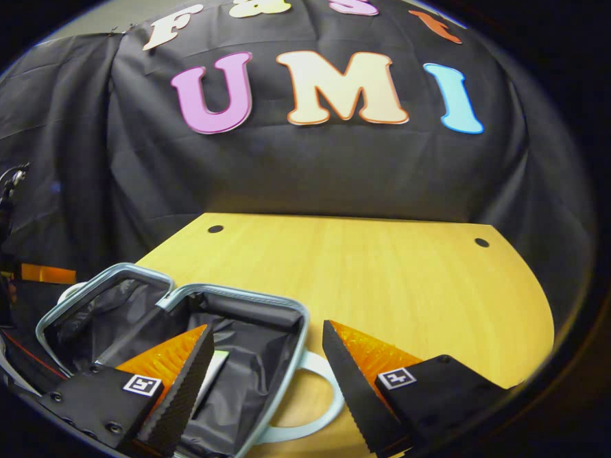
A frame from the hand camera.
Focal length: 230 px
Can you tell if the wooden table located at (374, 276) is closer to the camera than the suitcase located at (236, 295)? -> No
